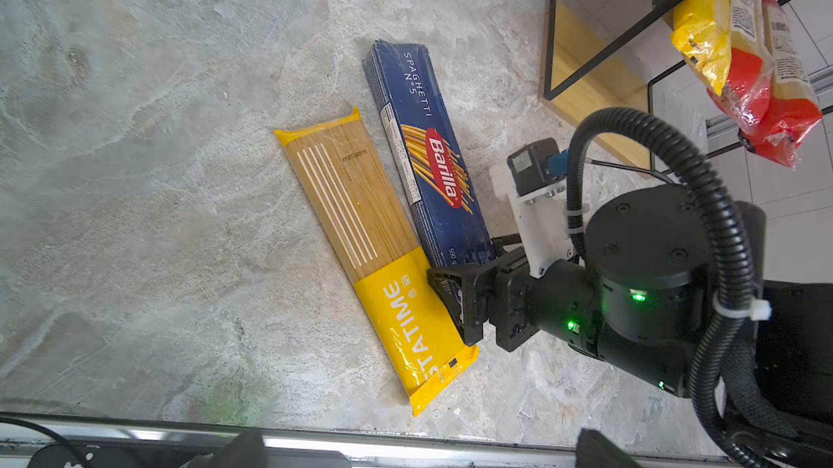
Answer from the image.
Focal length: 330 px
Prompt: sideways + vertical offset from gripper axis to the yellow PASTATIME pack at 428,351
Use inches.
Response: 0.2 inches to the right and 5.3 inches down

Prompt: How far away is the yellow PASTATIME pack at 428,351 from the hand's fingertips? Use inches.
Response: 8.8 inches

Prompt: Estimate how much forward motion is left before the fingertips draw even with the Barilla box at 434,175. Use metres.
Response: 0.280 metres

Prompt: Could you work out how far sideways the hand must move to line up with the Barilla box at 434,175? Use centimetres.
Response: 1.1 centimetres to the right

